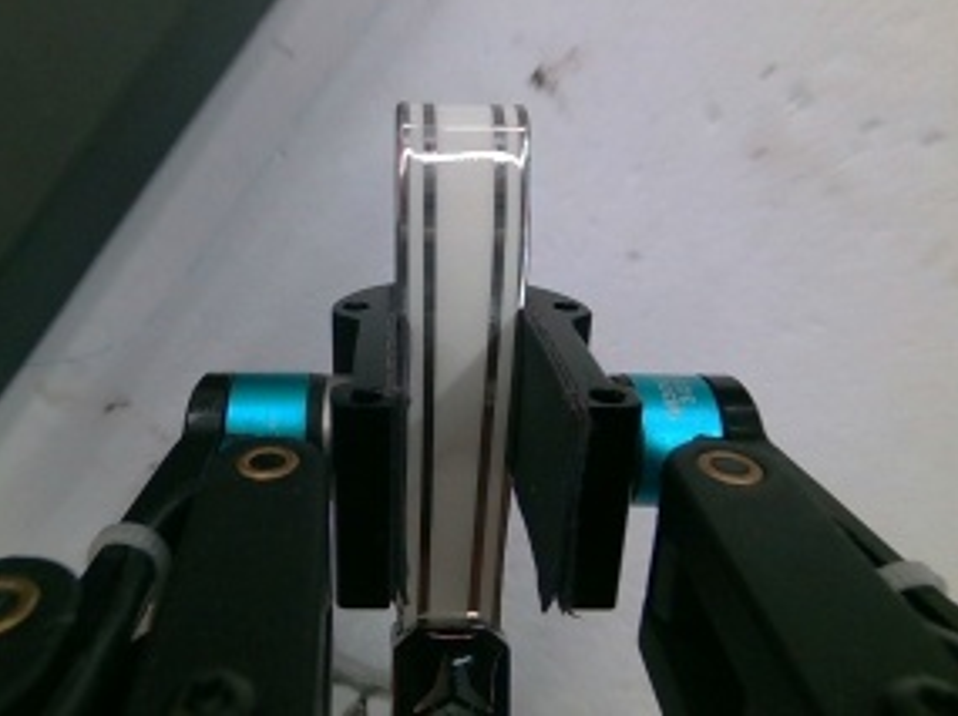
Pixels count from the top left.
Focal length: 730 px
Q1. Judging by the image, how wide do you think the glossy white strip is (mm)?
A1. 13mm

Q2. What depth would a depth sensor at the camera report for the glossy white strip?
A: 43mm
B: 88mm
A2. B

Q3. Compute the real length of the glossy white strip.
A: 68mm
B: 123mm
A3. A

